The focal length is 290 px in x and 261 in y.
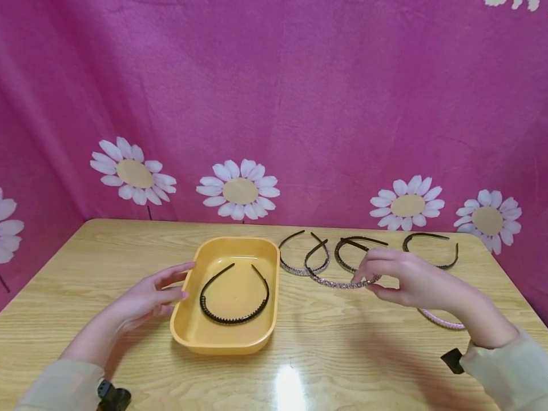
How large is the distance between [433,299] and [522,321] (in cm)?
36.1

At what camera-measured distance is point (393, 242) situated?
67.0 cm

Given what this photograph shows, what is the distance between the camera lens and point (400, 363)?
1.481ft

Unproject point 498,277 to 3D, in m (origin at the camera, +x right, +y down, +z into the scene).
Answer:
(0.499, 0.177, 0.593)

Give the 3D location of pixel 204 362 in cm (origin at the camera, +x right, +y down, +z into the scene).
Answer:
(-10.8, 27.4, 46.1)

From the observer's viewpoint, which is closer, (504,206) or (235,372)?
(235,372)

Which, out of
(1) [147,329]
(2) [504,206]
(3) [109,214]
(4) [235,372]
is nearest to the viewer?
(4) [235,372]

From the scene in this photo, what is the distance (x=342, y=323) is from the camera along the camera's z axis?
20.07 inches

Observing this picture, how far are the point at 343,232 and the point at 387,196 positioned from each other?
0.147 metres

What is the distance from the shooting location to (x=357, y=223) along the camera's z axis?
2.345 ft

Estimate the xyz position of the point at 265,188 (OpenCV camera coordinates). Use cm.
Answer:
(-1.9, -4.2, 65.9)

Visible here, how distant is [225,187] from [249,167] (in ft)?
0.260

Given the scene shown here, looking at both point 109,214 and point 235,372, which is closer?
point 235,372

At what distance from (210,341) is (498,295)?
575 mm

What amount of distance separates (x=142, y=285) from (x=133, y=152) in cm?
30.2

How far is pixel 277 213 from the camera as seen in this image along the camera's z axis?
0.710 meters

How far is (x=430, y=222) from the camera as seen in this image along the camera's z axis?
2.262 feet

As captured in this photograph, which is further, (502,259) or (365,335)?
(502,259)

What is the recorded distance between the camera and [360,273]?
371mm

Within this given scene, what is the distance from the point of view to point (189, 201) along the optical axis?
2.224 feet

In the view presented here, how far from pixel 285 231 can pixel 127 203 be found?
0.381 meters

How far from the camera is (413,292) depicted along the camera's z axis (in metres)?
0.331

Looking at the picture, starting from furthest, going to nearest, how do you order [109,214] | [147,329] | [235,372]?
[109,214], [147,329], [235,372]
